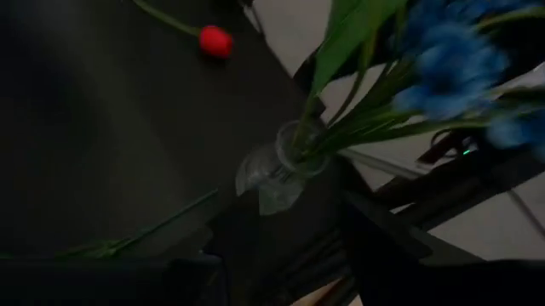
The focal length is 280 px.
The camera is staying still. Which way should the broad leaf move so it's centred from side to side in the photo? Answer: left
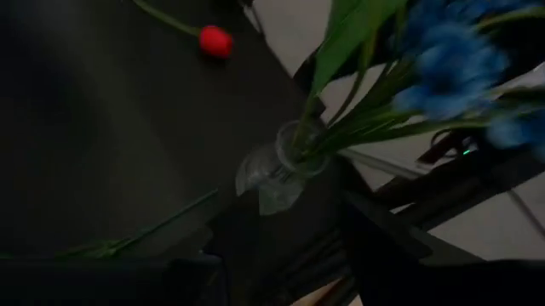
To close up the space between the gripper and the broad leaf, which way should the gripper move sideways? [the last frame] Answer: right
